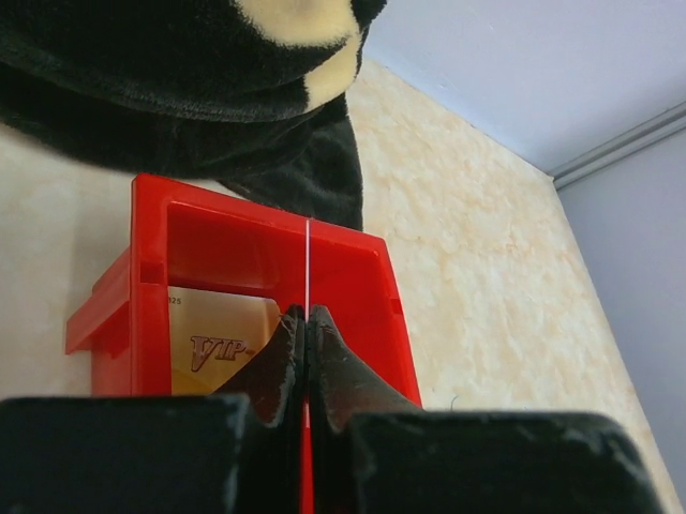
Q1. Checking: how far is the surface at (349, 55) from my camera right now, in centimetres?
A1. Around 22 centimetres.

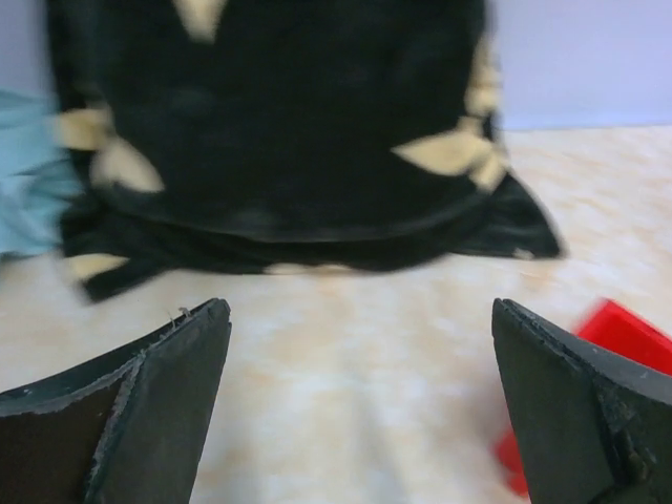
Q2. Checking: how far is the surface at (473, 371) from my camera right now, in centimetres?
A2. Around 34 centimetres.

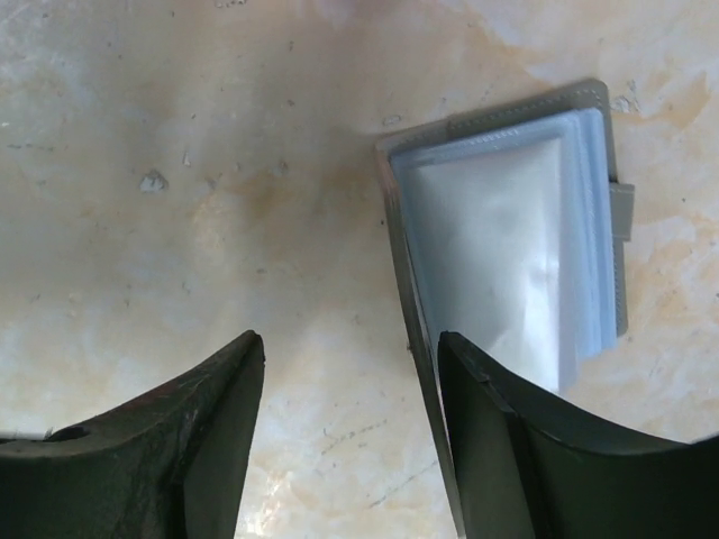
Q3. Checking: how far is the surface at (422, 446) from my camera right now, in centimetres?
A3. Around 22 centimetres.

